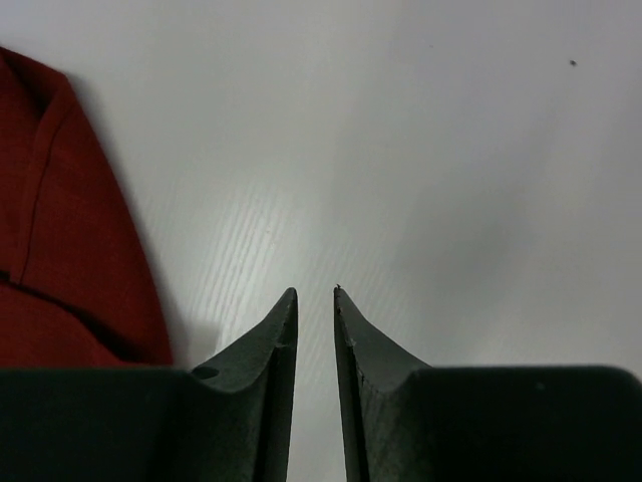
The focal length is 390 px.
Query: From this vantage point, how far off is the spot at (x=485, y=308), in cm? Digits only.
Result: 21.3
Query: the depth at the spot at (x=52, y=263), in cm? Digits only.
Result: 26.3
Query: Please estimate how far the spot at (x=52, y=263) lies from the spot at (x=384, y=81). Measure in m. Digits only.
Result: 0.245
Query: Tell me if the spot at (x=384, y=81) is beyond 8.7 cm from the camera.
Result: yes
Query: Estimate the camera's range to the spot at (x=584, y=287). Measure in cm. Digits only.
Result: 20.2
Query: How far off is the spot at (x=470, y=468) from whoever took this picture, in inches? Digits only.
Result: 1.3
